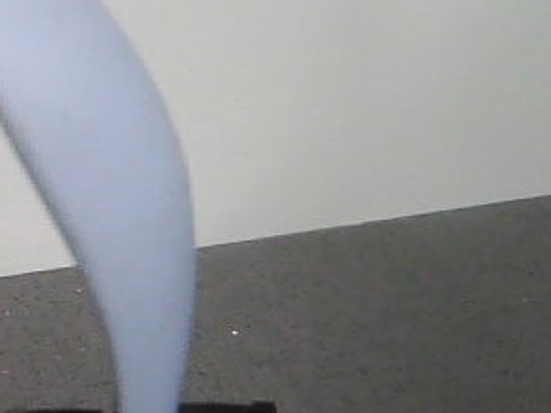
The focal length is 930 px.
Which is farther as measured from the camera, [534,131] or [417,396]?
[534,131]

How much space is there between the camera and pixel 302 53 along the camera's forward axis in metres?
0.680

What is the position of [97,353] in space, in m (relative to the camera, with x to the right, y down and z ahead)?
(-0.113, 0.094, 0.587)

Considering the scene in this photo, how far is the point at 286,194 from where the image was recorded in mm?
728

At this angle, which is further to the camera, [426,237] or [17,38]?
[426,237]

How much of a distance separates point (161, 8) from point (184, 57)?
39 millimetres

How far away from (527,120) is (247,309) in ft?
0.951

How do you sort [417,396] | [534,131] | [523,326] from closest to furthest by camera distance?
[417,396] → [523,326] → [534,131]

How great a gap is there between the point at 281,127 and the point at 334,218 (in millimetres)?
96

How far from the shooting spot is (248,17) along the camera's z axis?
2.144ft

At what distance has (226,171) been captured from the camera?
69.9 cm

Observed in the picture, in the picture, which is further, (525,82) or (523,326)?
(525,82)

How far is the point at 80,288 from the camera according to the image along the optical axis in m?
0.657

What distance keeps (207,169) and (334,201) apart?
0.369 ft

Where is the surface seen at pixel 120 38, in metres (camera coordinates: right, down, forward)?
(-0.016, -0.018, 0.098)

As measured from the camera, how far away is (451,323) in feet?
2.094

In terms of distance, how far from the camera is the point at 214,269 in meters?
0.687

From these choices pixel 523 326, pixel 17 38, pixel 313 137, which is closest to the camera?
pixel 17 38

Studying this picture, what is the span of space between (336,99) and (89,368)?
27.6 centimetres

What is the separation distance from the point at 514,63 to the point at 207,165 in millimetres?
248

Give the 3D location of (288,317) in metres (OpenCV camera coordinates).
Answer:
(0.009, 0.075, 0.635)

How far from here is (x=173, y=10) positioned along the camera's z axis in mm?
631

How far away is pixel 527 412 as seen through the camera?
0.555 metres
